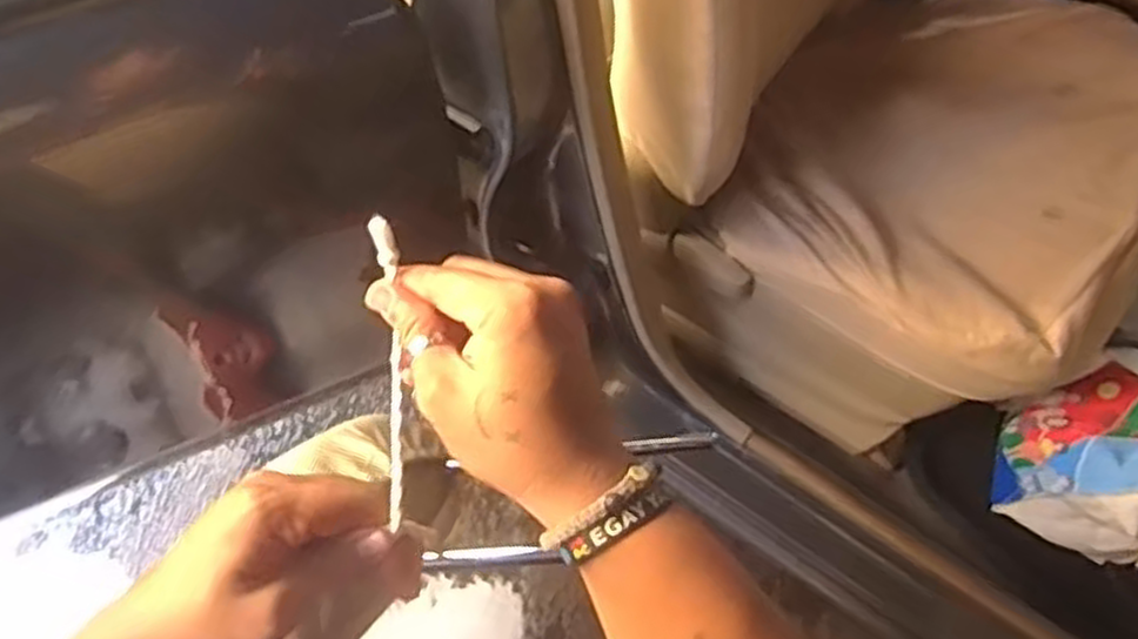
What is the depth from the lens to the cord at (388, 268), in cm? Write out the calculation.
Edges: (378, 213), (400, 524)
Real span across the view ≈ 14.1 cm
Apparent span = √((400 - 378)² + (524 - 213)²) = 312 px
Focal length ≈ 900 px
Depth = focal length × real span / apparent span = 900 × 14.1 / 312 = 40.7 cm
